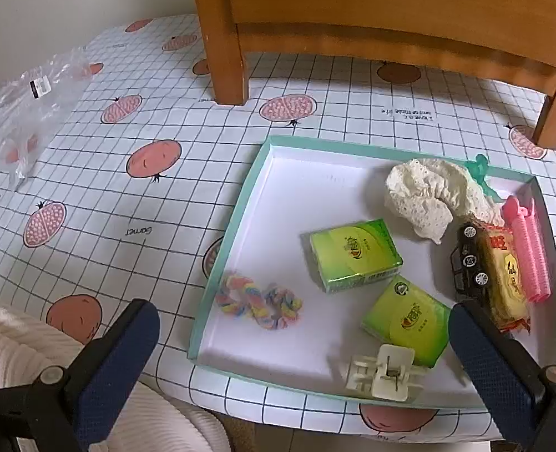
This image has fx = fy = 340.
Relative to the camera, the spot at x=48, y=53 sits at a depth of eighty-four centimetres.
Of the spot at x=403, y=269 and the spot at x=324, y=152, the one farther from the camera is the spot at x=324, y=152.
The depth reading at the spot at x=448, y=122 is thirty-nine centimetres.
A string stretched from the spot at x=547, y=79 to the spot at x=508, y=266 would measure twenty-four centimetres.
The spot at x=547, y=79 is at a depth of twenty-seven centimetres.
